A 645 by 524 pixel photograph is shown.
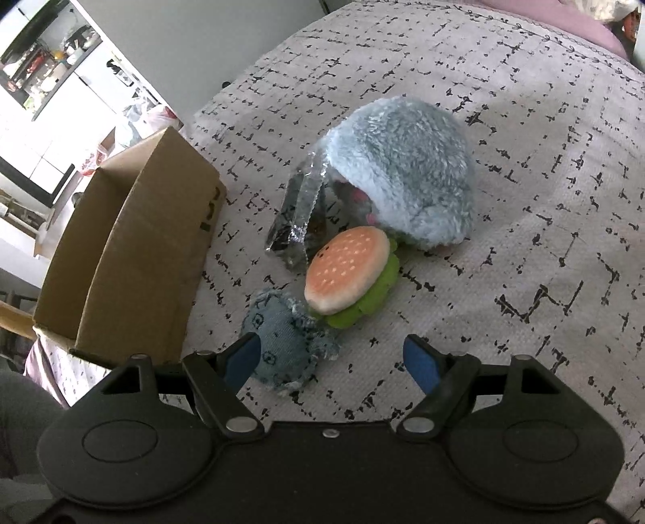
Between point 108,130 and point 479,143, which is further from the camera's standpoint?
point 108,130

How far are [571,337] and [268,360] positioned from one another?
0.18 m

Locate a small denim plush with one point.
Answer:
[281,353]

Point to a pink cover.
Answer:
(564, 16)

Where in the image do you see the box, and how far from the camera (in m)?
[132, 250], 0.181 m

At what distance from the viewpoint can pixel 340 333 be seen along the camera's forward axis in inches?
7.05

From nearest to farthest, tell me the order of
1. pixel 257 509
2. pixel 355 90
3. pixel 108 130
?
1. pixel 257 509
2. pixel 355 90
3. pixel 108 130

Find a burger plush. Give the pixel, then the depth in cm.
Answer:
(349, 274), 15.5 cm

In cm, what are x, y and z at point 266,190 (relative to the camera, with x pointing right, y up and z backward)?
(-5.9, 7.0, -26.6)

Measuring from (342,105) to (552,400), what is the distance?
0.30 metres

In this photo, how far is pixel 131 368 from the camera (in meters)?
0.07

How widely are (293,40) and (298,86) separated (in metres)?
0.15

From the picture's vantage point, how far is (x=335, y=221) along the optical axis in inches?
8.73

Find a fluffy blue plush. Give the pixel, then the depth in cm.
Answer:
[404, 177], 14.0 cm

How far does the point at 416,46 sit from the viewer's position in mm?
277

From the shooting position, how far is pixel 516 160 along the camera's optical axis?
18.5 centimetres

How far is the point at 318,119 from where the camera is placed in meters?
0.28

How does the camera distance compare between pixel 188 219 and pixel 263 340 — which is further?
pixel 188 219

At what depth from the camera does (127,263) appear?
0.581 feet

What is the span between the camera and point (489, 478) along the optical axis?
37 mm

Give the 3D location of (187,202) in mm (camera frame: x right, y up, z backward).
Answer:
(-122, 55, -232)

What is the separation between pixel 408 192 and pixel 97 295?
0.20m
